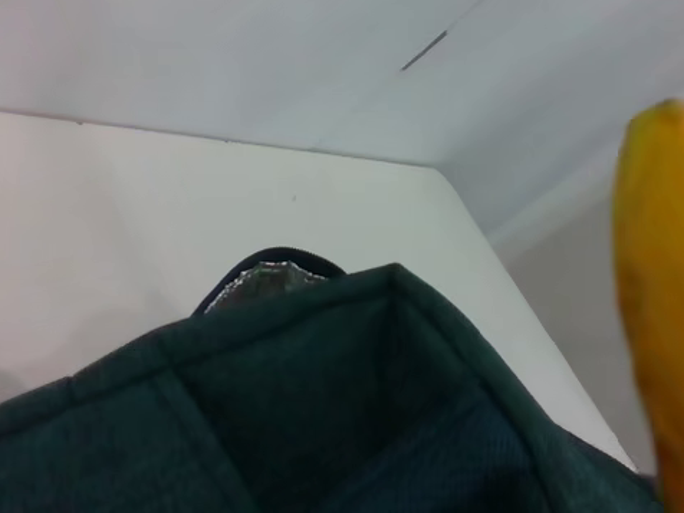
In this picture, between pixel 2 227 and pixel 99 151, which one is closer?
pixel 2 227

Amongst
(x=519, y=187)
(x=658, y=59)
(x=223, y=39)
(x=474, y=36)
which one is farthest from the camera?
(x=519, y=187)

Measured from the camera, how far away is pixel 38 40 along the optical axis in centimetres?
41.2

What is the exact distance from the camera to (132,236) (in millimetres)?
466

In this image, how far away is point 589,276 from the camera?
4.892 ft

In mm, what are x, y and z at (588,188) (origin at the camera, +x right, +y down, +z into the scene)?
(385, -106, 1354)

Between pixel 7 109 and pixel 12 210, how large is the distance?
6.6 cm

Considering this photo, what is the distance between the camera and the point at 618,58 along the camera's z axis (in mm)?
868

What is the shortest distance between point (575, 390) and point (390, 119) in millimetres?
331

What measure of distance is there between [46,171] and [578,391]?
57.5 cm

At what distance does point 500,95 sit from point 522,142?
0.590ft

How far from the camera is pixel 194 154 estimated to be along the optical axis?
1.836 feet

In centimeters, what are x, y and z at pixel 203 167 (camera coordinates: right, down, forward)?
(-8.8, -5.7, 56.0)

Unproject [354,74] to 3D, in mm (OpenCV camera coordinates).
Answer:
(8, -127, 606)

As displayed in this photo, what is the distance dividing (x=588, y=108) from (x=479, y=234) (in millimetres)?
215

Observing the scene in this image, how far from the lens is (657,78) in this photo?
39.44 inches

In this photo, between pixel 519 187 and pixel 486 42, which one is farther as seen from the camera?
pixel 519 187

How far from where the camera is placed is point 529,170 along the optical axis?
3.531 ft

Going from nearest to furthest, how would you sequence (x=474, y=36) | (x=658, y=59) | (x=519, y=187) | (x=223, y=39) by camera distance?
(x=223, y=39), (x=474, y=36), (x=658, y=59), (x=519, y=187)

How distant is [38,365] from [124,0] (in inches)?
6.83

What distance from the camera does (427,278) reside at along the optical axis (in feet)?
2.393

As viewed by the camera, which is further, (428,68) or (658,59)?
(658,59)

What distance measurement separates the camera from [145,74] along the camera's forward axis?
47.9 centimetres
